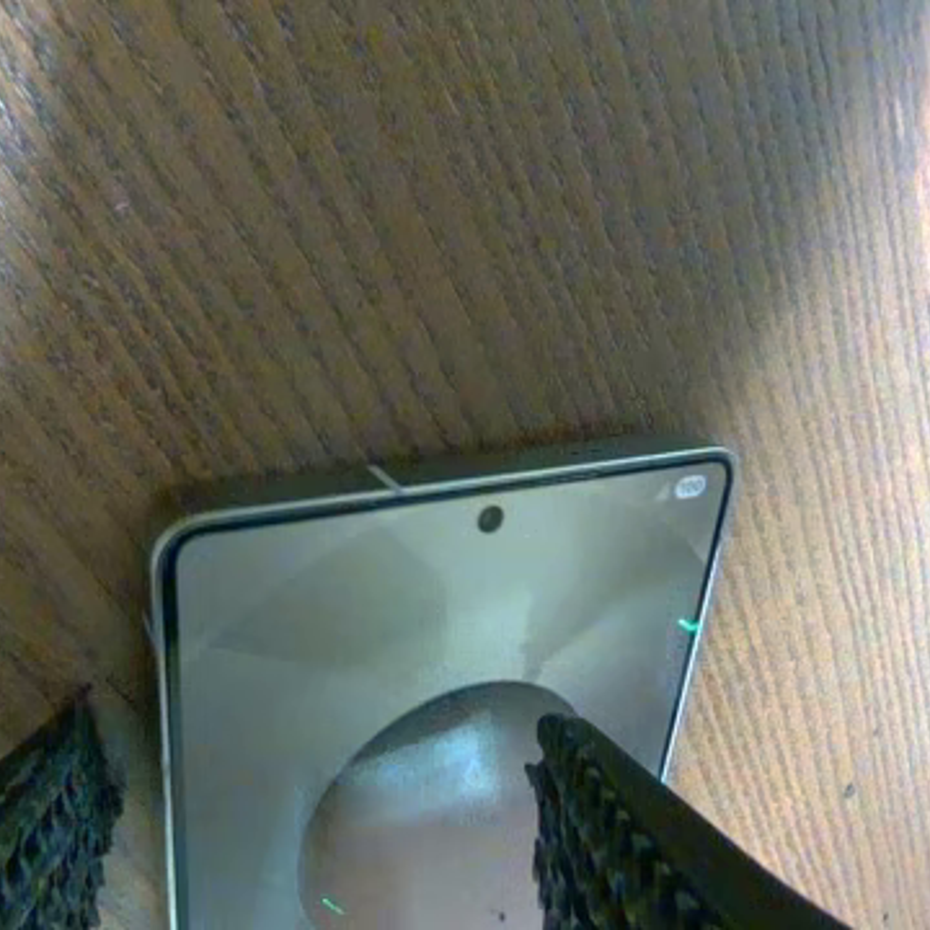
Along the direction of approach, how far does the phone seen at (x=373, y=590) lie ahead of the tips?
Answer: Approximately 14 mm.
